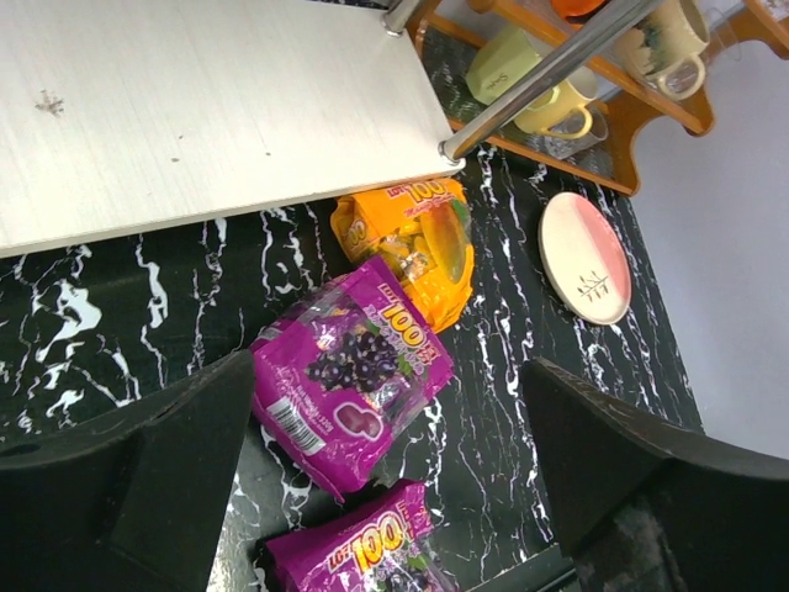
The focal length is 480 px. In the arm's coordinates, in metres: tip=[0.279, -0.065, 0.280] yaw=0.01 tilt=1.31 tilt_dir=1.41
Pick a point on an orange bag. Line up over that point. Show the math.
Orange bag: at (412, 225)
Going straight down, the gripper lands at: (191, 438)
Offset right in the picture ≈ 0.148 m
Offset up in the picture ≈ 0.198 m
Picture right, in the arm's axes = (cos(yaw), sin(yaw)) = (cos(0.01), sin(0.01)) = (1.000, 0.010)
Picture up, in the arm's axes = (-sin(yaw), cos(yaw)) = (-0.010, 1.000)
Move = offset right · picture right + offset up · picture up = 0.148 · (1.000, 0.010) + 0.198 · (-0.010, 1.000) = (0.146, 0.199) m
Goal = tip + move = (0.279, -0.065) + (0.146, 0.199) = (0.425, 0.134) m
Length of the move = √(0.146² + 0.199²) = 0.247 m
Lined up before moving (within 0.02 m)? 0.247 ≥ 0.02, so no
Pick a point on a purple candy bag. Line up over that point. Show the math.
Purple candy bag: at (349, 366)
Going straight down, the gripper lands at: (191, 438)
Offset right in the picture ≈ 0.096 m
Offset up in the picture ≈ 0.056 m
Picture right, in the arm's axes = (cos(yaw), sin(yaw)) = (cos(0.01), sin(0.01)) = (1.000, 0.010)
Picture up, in the arm's axes = (-sin(yaw), cos(yaw)) = (-0.010, 1.000)
Move = offset right · picture right + offset up · picture up = 0.096 · (1.000, 0.010) + 0.056 · (-0.010, 1.000) = (0.095, 0.057) m
Goal = tip + move = (0.279, -0.065) + (0.095, 0.057) = (0.374, -0.008) m
Length of the move = √(0.095² + 0.057²) = 0.111 m
Lined up before moving (within 0.02 m)? 0.111 ≥ 0.02, so no
